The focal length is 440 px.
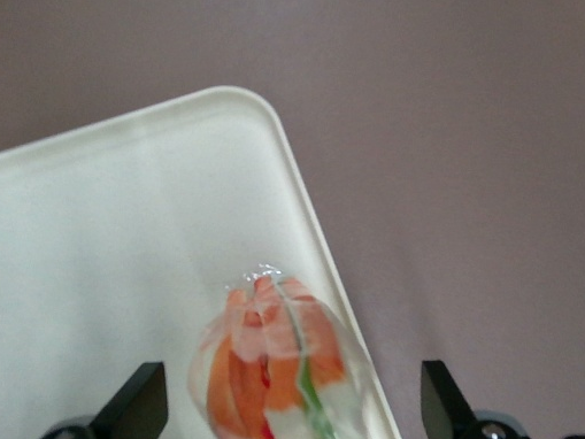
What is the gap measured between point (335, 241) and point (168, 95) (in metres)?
0.138

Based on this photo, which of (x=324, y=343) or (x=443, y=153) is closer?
(x=324, y=343)

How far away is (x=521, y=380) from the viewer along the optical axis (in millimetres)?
241

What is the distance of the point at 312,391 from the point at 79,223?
0.566 ft

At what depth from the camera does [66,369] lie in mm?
243

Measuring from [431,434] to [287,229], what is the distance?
0.153 m

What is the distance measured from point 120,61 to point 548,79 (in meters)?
0.281

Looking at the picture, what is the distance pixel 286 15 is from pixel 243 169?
0.113 m

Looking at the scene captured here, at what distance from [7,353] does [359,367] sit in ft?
0.611

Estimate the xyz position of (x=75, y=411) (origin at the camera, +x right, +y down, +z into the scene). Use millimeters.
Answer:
(-112, 100, 238)

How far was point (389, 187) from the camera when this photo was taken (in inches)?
10.49

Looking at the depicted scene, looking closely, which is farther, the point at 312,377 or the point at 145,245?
the point at 145,245

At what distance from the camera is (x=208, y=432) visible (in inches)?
9.24

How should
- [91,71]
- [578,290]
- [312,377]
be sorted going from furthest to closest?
1. [91,71]
2. [578,290]
3. [312,377]

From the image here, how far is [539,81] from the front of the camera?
28.3cm

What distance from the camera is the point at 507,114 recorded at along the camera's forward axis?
277 mm

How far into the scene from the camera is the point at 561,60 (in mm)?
286

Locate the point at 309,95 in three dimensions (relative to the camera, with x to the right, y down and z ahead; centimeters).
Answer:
(1.1, -7.9, 28.0)

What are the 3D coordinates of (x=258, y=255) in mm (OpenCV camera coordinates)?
(-19, 21, 255)

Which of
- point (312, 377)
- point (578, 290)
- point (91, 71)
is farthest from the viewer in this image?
point (91, 71)

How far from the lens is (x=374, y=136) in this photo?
274 millimetres

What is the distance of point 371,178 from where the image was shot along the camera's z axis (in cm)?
26.8

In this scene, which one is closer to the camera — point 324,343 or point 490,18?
point 324,343
